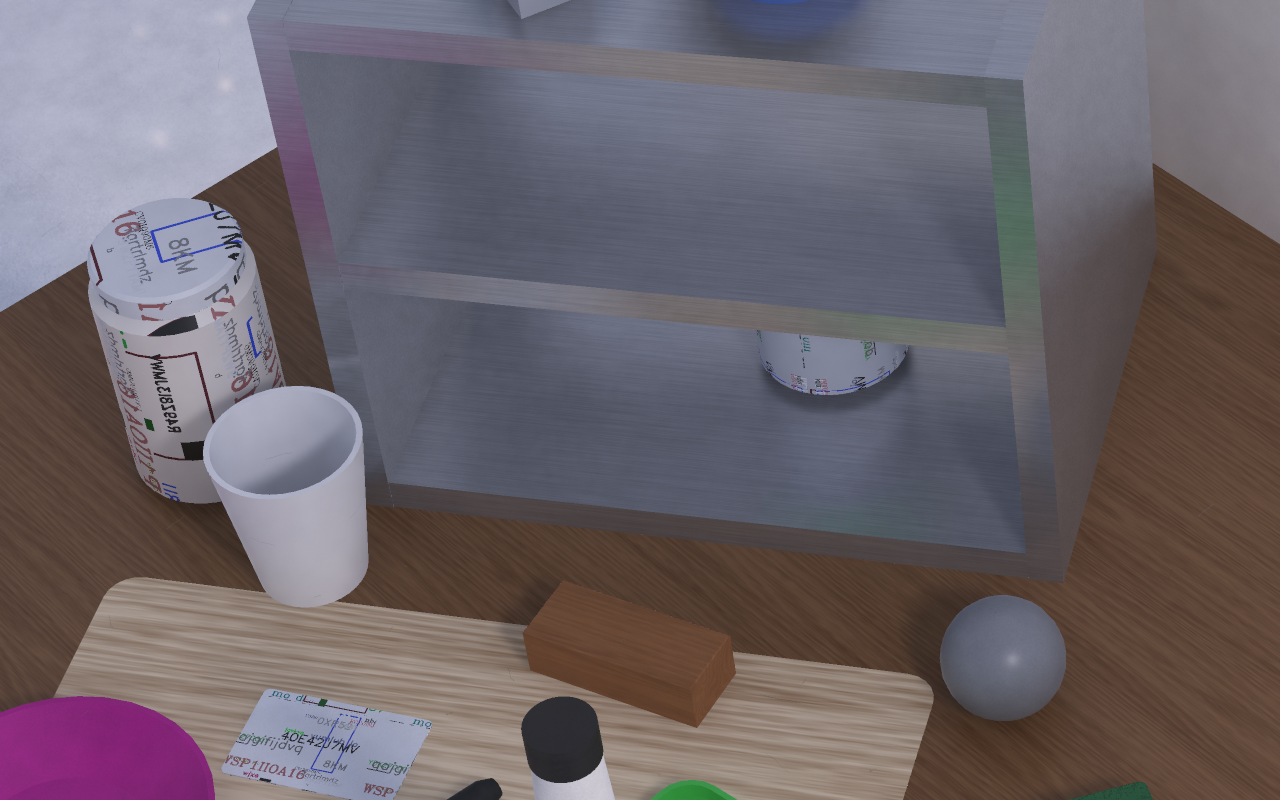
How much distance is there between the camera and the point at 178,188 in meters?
3.58

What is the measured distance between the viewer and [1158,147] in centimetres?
222.4

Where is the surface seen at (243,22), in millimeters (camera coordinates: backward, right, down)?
(-3728, -339, -323)

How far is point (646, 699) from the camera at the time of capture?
1997 mm

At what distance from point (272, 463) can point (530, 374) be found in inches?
5.74

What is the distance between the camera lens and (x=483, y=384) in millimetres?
2153

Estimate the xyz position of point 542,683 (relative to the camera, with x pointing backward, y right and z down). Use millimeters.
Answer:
(-2024, -45, 132)

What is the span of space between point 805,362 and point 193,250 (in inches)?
11.71

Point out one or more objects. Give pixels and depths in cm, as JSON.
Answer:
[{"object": "cup", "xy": [294, 490], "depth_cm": 209.9}, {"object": "ball", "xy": [1003, 658], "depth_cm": 193.3}]

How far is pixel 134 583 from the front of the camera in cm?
210.5

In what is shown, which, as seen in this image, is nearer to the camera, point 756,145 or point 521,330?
point 756,145

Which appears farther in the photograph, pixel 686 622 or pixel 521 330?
pixel 521 330

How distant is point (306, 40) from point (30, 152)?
1755 millimetres

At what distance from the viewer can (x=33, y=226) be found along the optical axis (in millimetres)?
3566

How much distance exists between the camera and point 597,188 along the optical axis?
6.654ft

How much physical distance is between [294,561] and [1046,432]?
14.24 inches

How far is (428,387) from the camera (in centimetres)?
215.4
